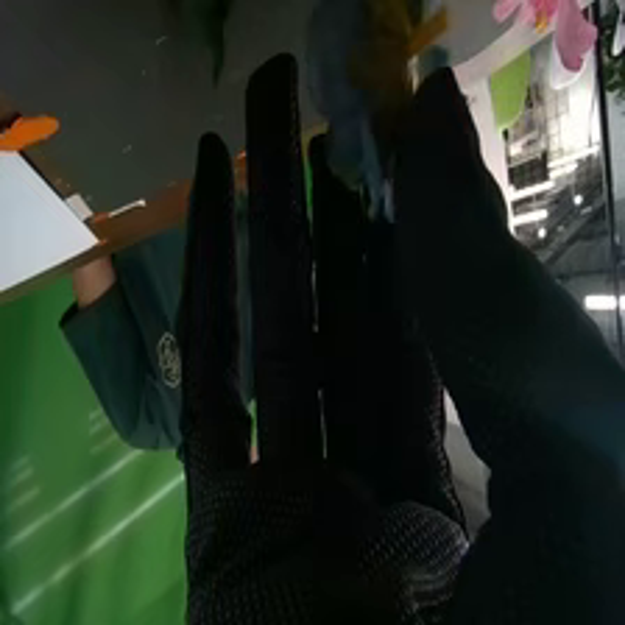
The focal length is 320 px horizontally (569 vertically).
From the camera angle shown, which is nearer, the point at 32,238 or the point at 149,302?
the point at 32,238

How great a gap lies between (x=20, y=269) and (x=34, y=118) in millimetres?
166

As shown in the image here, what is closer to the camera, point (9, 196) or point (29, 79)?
point (29, 79)

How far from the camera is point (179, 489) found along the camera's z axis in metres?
1.163

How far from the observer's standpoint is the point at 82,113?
0.393 ft

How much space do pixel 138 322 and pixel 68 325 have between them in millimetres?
125

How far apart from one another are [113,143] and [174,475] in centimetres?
115.7

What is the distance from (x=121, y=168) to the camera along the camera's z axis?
17.5 centimetres

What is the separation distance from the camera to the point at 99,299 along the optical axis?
0.636 metres

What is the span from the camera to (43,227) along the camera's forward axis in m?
0.192

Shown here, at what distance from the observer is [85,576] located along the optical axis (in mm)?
1017

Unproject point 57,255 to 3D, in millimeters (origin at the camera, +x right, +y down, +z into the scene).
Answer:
(-202, -24, 244)

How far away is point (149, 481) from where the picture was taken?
43.92 inches

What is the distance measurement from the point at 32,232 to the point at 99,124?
100 millimetres

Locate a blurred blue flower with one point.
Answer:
[344, 90]

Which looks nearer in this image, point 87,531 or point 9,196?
point 9,196

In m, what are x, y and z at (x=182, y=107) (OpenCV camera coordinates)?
(-0.065, -0.056, 0.152)

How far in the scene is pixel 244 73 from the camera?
0.153 m
